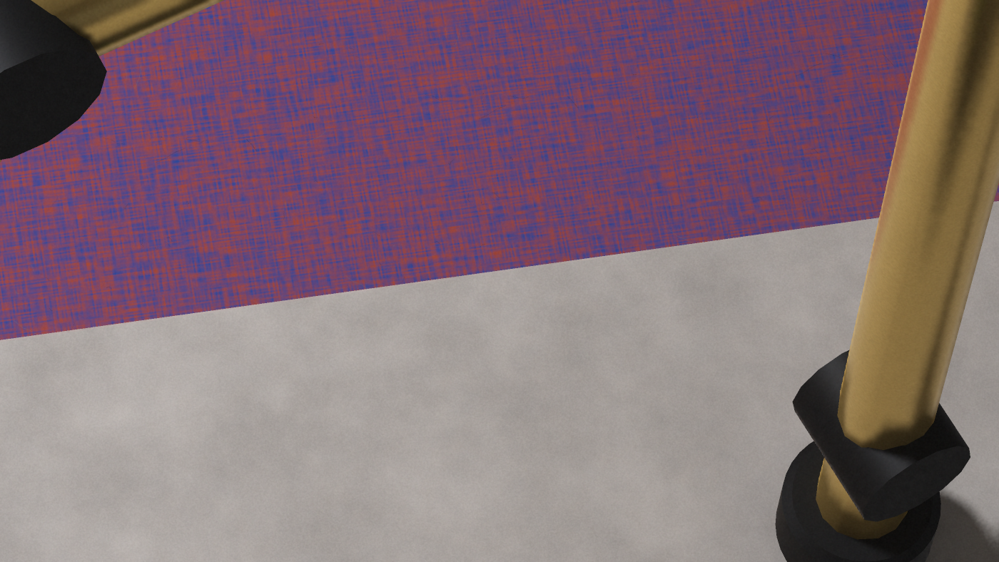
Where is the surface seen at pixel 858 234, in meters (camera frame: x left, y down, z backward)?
(-0.161, -0.021, -2.013)

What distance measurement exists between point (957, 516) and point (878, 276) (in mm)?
266

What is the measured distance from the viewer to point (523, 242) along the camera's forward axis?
107.42 inches

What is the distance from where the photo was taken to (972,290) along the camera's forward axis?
2003mm

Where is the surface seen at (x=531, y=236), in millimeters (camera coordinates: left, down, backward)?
(-20, -27, -2731)

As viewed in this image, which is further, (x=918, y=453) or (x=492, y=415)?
(x=492, y=415)

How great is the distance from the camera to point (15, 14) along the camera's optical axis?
50.81 inches

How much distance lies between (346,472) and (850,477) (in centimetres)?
23.7

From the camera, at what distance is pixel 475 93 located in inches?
109.28

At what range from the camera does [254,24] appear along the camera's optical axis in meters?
2.792

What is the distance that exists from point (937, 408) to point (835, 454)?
1.82 inches

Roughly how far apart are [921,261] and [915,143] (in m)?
0.079

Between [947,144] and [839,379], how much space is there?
0.257 meters

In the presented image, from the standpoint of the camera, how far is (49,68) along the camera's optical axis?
1294mm

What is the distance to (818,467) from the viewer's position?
6.298 ft

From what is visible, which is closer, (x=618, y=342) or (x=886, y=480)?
(x=886, y=480)

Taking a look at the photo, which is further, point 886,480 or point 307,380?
point 307,380

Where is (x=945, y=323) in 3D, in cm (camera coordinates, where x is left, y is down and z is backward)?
(-17.2, 1.6, -173.0)

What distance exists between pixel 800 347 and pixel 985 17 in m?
0.483

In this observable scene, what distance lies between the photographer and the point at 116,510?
6.344 feet

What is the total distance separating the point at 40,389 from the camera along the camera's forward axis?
1.959 m
